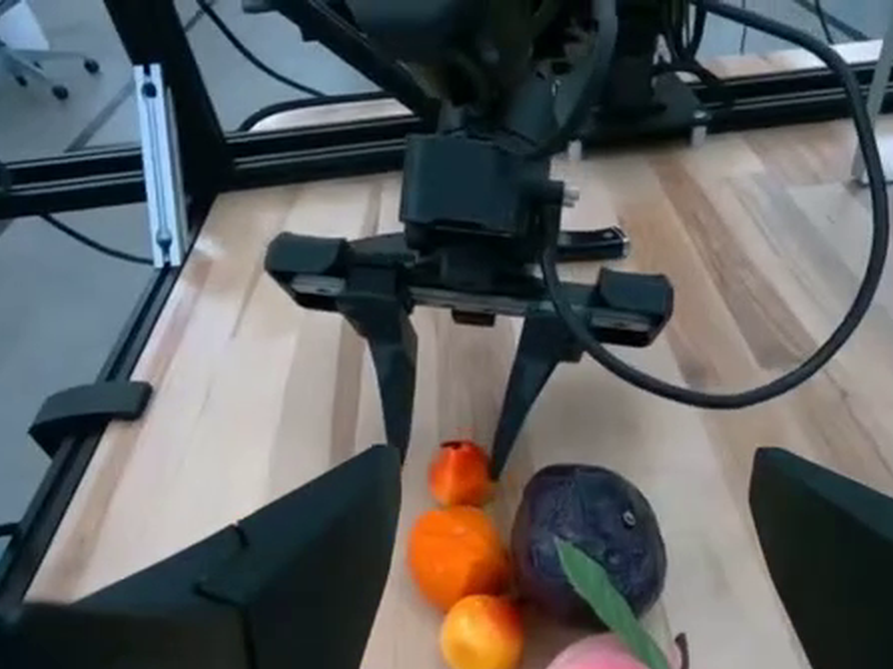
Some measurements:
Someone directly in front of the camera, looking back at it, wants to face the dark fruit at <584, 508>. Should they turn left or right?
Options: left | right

left

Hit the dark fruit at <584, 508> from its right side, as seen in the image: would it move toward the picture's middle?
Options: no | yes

yes

